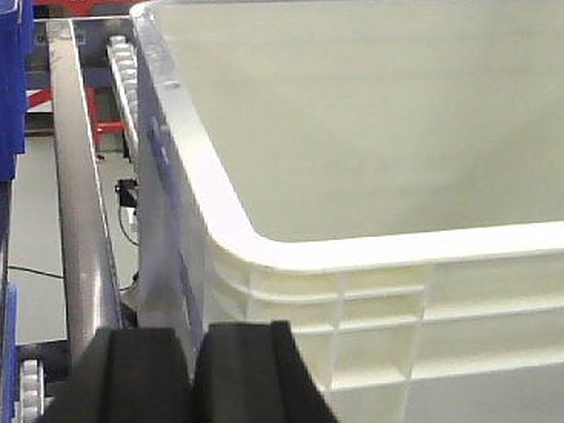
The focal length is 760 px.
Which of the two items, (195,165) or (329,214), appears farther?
(329,214)

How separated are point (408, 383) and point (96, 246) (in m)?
0.381

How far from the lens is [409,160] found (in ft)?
1.784

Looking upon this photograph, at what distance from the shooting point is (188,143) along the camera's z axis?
29.3 centimetres

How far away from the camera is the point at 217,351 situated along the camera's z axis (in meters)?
0.106

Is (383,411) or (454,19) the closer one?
(383,411)

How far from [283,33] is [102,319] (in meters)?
0.230

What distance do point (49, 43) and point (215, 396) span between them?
96.4 centimetres

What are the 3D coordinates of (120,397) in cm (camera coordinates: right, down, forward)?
(-2.1, 2.4, 9.9)

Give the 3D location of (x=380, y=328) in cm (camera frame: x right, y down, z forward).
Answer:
(3.1, 3.7, 25.0)

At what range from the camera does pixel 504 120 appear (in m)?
0.550

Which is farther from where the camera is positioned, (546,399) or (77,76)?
(77,76)

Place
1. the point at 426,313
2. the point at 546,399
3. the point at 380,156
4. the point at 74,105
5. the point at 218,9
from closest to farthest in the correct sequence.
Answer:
the point at 426,313
the point at 546,399
the point at 218,9
the point at 380,156
the point at 74,105

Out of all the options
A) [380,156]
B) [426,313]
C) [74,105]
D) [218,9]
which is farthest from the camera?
[74,105]

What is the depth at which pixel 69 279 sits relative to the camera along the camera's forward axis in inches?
22.12

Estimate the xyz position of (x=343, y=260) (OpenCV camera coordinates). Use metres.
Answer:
(0.018, 0.015, 0.233)

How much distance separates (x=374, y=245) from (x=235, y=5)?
0.267 m

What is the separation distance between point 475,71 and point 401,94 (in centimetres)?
5.1

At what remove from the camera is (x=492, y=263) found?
25.0cm

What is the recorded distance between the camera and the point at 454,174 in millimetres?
560

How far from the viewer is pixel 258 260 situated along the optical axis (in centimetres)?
22.9

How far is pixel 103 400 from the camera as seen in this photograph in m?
0.097

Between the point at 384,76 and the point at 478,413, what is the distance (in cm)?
27.2
